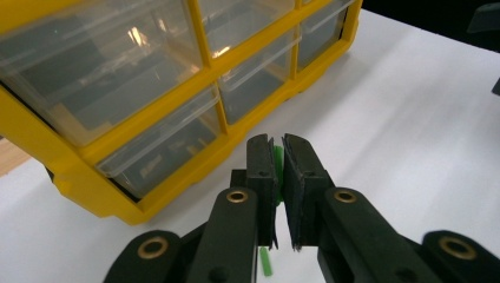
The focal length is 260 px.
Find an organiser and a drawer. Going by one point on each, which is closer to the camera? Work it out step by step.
Organiser: pixel (322, 40), depth ≈ 35.2 cm
Drawer: pixel (103, 63), depth ≈ 15.5 cm
Compare the depths: 15.5 < 35.2
Answer: drawer
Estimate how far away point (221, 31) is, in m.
0.212
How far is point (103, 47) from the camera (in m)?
0.150
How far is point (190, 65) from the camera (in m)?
0.207
